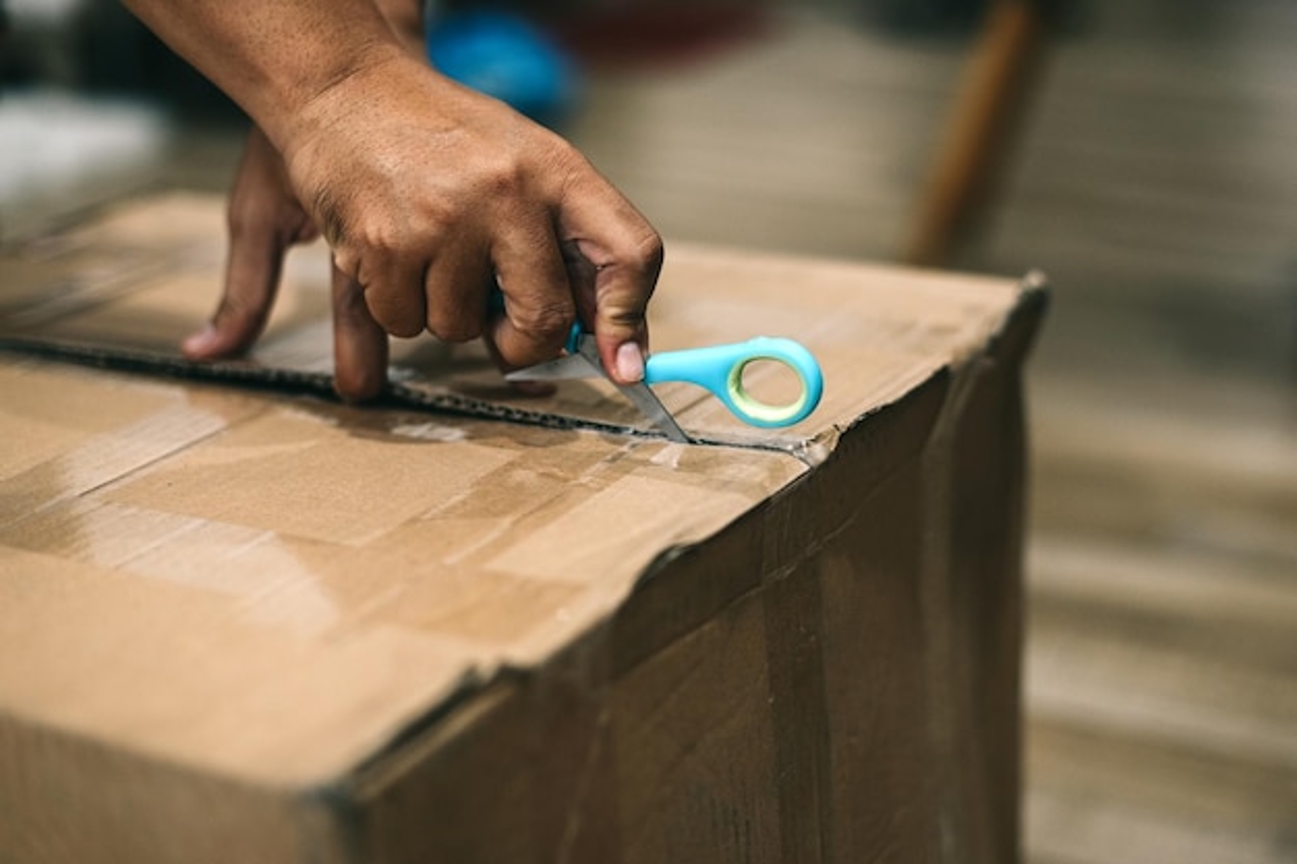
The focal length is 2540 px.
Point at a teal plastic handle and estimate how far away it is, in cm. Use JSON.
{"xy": [732, 378], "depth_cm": 89.0}
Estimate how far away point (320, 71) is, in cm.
89.9
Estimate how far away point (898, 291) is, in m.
1.07
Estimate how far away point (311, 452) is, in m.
0.90
